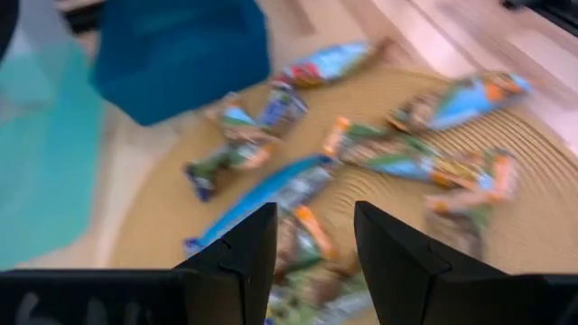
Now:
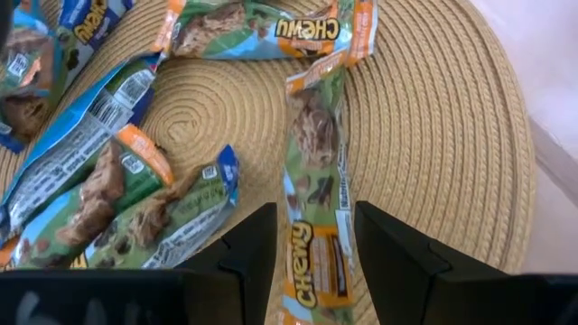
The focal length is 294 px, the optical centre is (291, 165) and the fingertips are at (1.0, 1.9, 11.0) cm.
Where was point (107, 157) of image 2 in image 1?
[288, 227]
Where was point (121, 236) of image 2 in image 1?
[293, 293]
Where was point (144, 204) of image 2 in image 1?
[315, 271]
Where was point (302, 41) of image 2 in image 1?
[451, 176]
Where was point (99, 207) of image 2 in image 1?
[278, 263]
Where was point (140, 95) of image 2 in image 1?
[313, 185]
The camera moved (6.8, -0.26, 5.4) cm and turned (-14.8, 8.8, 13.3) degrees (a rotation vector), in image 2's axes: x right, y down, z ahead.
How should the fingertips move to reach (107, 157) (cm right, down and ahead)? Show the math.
In image 1: (288, 227)
Lens distortion: small
With the camera's turn undone = (288, 227) rotated by (14.8, -8.8, -13.3) degrees = (249, 155)
Shift in x = 249 − 107 = 142 px
Pixels from centre = 249 − 291 = -42 px
Depth = (focal length × move right − pixels from centre × move ahead) / shift = (294 × 6.8 − (-42) × 5.4) / 142 = (1999.2 − (-226.8)) / 142 = 2226 / 142 = 15.7 cm
Right of the camera = (x − centre x) × depth / focal length = (107 − 291) × 15.7 / 294 = -9.8 cm
Down from the camera = (y − centre y) × depth / focal length = (157 − 165) × 15.7 / 294 = -0.4 cm
Offset = (right, down, depth) − fingertips = (-9.8, -0.4, 15.7) − (1.0, 1.9, 11.0) = (-10.8, -2.3, 4.7) cm
Would closing now pinch that exact spot? no
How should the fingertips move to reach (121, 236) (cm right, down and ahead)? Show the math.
In image 1: (293, 293)
Lens distortion: small
With the camera's turn undone = (293, 293) rotated by (14.8, -8.8, -13.3) degrees = (268, 212)
Shift in x = 268 − 121 = 147 px
Pixels from centre = 268 − 291 = -23 px
Depth = (focal length × move right − pixels from centre × move ahead) / shift = (294 × 6.8 − (-23) × 5.4) / 147 = (1999.2 − (-124.2)) / 147 = 2123.4 / 147 = 14.4 cm
Right of the camera = (x − centre x) × depth / focal length = (121 − 291) × 14.4 / 294 = -8.3 cm
Down from the camera = (y − centre y) × depth / focal length = (236 − 165) × 14.4 / 294 = 3.5 cm
Offset = (right, down, depth) − fingertips = (-8.3, 3.5, 14.4) − (1.0, 1.9, 11.0) = (-9.3, 1.6, 3.4) cm
Would closing now pinch that exact spot? no
